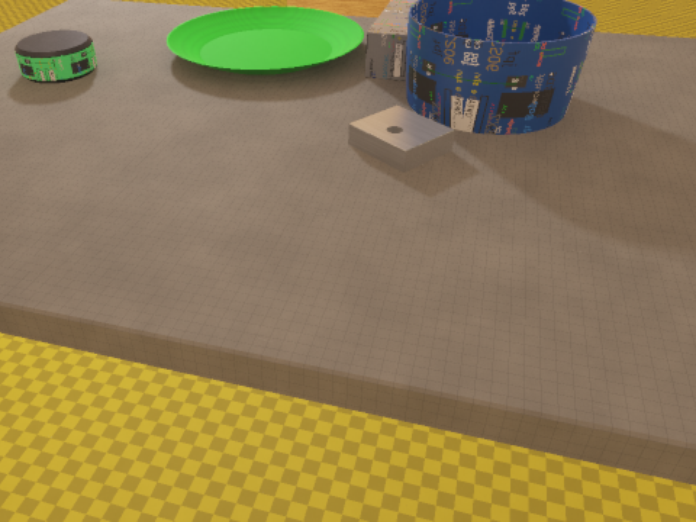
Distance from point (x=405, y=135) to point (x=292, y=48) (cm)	30
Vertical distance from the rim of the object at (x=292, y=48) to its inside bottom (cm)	2
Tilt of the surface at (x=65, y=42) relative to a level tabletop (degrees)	1
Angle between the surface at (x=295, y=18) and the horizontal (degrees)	28
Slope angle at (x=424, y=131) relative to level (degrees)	0
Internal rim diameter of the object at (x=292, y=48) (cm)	23
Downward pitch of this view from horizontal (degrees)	37
